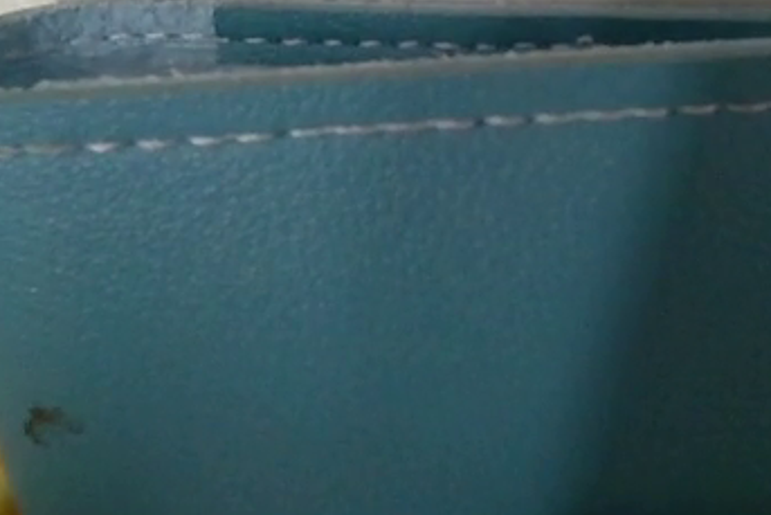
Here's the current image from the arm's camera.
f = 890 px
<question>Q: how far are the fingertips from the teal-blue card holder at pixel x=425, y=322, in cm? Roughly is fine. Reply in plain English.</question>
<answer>Distance from the claw tips to the teal-blue card holder at pixel x=425, y=322 is estimated at 4 cm.</answer>
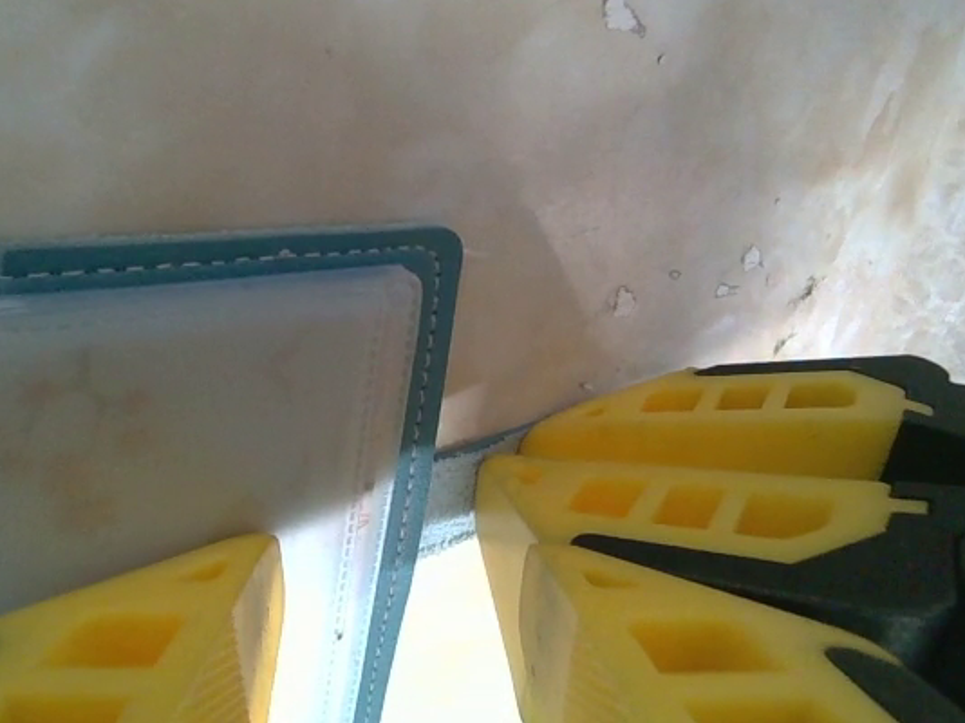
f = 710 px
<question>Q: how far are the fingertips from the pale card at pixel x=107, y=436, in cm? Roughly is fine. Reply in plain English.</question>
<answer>Distance from the claw tips to the pale card at pixel x=107, y=436 is estimated at 4 cm.</answer>
